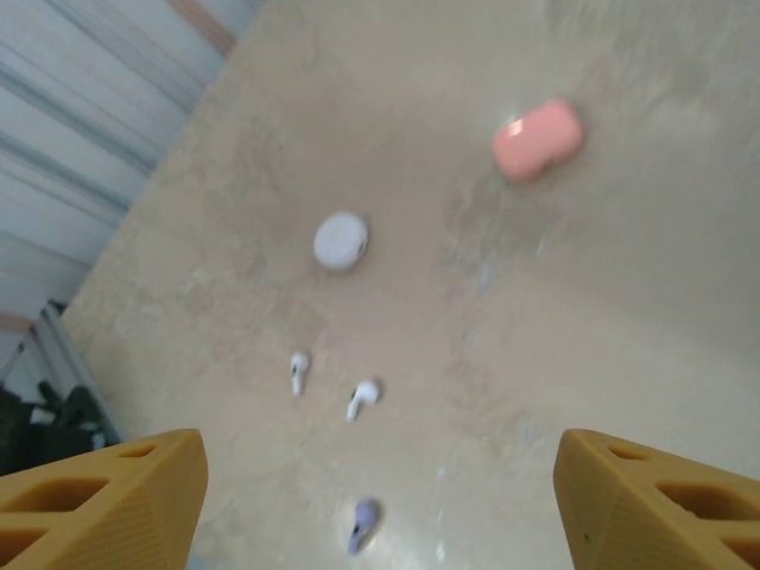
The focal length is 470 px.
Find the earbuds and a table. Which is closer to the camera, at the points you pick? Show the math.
Earbuds: pixel (360, 398), depth ≈ 33.4 cm
Table: pixel (570, 309), depth ≈ 28.9 cm
Comparison: 28.9 < 33.4
Closer: table
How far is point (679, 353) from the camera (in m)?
0.250
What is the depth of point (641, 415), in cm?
24.9
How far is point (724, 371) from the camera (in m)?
0.237
